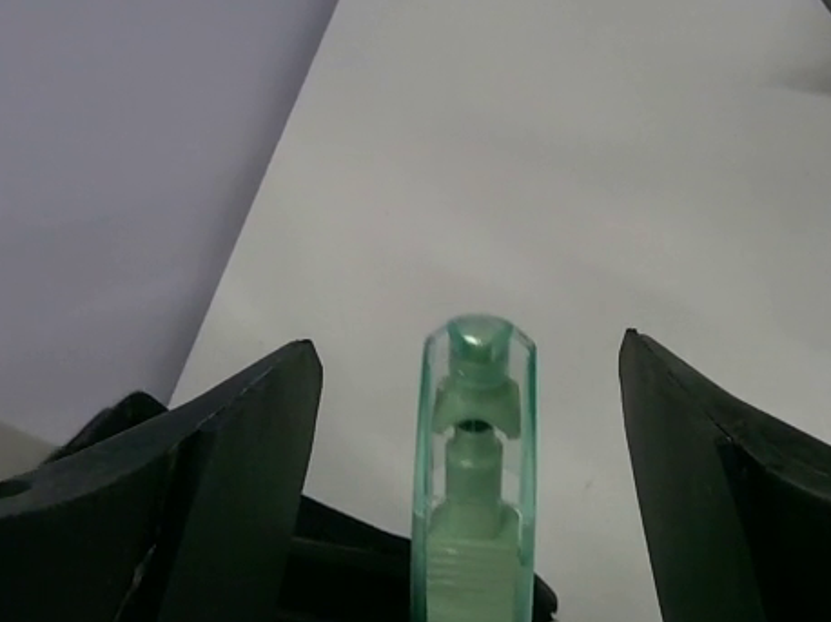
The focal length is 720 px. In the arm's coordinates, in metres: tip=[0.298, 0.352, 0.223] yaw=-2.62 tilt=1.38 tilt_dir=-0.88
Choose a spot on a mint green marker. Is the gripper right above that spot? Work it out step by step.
Mint green marker: at (476, 410)
Going straight down, the gripper lands at: (468, 355)
Error right in the picture ≈ -0.002 m
Error up in the picture ≈ -0.011 m
Picture right, in the arm's axes = (cos(yaw), sin(yaw)) = (cos(-2.62), sin(-2.62)) = (-0.867, -0.498)
Picture up, in the arm's axes = (-sin(yaw), cos(yaw)) = (0.498, -0.867)
Move = error right · picture right + error up · picture up = -0.002 · (-0.867, -0.498) + (-0.011) · (0.498, -0.867) = (-0.004, 0.011) m
New position = tip + move = (0.298, 0.352) + (-0.004, 0.011) = (0.294, 0.363) m
Length of the move = √((-0.004)² + 0.011²) = 0.012 m
Lined up (within 0.02 m)? 0.012 < 0.02, so yes
